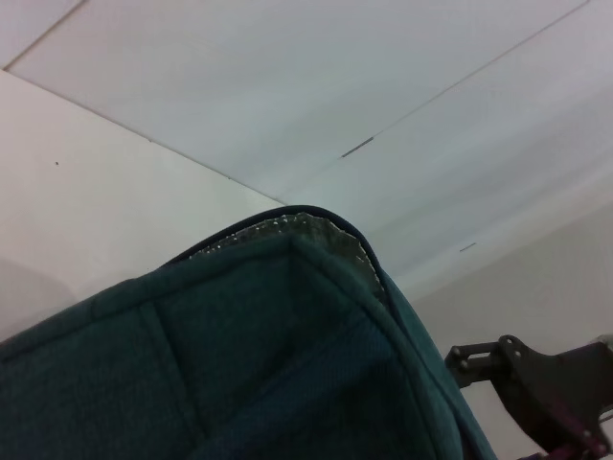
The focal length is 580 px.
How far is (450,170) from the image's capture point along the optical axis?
870 mm

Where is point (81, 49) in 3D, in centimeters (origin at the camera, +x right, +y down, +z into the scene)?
(-15.1, -12.6, 40.6)

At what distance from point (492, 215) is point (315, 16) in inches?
32.29

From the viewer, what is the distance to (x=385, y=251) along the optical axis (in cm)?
112.1

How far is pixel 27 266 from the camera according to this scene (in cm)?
33.2

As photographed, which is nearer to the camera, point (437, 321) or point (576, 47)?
point (576, 47)

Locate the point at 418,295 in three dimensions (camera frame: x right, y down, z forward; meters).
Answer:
(0.327, 0.176, 1.627)

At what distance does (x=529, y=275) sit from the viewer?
1.584 m

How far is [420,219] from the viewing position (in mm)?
1028

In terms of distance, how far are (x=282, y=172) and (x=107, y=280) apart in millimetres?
325

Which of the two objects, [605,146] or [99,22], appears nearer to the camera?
[99,22]

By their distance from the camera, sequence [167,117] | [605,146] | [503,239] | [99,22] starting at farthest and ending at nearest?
1. [503,239]
2. [605,146]
3. [167,117]
4. [99,22]

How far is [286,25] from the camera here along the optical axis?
46.1cm

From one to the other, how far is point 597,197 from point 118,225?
126.8 centimetres

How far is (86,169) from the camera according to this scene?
0.428m

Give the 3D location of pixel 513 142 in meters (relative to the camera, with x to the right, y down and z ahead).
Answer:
(0.313, -0.133, 0.865)

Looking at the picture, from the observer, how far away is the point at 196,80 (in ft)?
1.572

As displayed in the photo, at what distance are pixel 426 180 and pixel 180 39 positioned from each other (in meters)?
0.520

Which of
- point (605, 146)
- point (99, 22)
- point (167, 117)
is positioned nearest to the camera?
point (99, 22)

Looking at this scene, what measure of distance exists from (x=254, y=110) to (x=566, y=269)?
1272 mm

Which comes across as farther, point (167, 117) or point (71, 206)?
point (167, 117)

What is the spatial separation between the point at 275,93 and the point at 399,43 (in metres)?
0.123

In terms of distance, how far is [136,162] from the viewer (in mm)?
493
